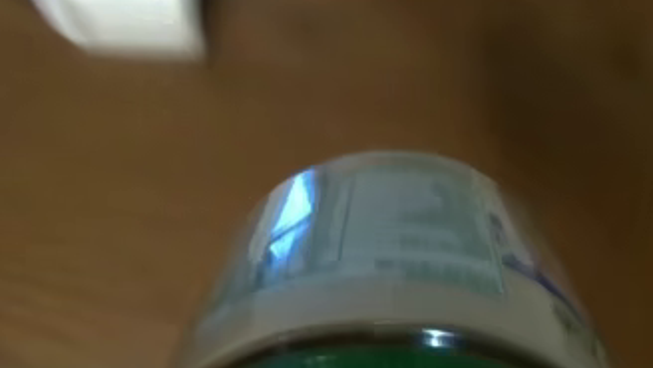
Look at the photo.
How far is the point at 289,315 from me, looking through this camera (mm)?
Estimated at 77 millimeters.
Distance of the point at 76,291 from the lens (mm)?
The camera is 407 millimeters from the point at 76,291.
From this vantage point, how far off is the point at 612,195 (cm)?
Depth: 42.9 centimeters.
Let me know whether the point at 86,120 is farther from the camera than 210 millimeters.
Yes
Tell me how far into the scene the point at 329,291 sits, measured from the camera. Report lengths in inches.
Close to 3.1 inches.
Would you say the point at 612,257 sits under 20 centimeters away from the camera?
No
